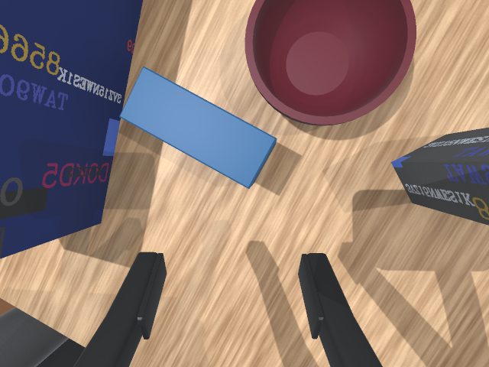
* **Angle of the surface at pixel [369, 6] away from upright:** 25°
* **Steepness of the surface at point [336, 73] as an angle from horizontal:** 0°
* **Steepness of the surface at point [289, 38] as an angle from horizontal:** 36°
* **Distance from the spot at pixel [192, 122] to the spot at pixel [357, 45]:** 113 mm
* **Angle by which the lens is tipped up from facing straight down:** 7°
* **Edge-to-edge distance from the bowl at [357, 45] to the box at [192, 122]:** 14 mm
